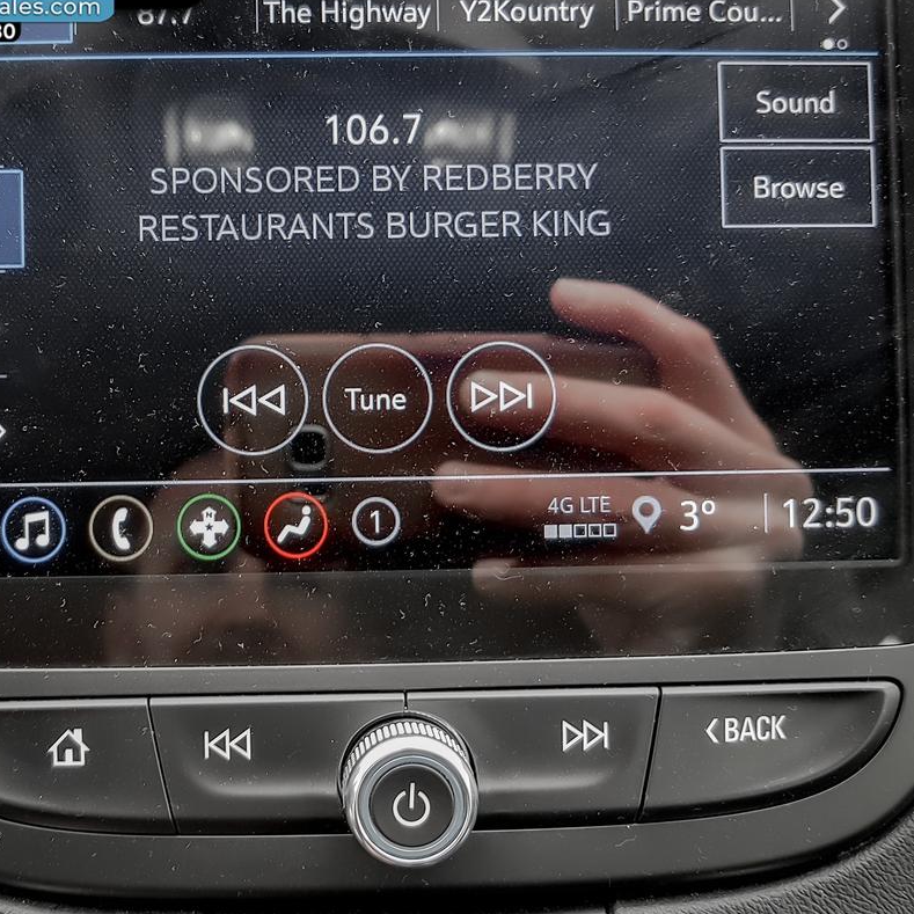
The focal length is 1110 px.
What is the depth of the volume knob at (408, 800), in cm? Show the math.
Opposite edges: (408, 717), (408, 867)
Real size ≈ 2.5 cm
Size in pixels = 867 − 717 = 150 px
Depth = focal length × real size ÷ size in pixels = 1110 × 2.5 ÷ 150 = 18.5 cm
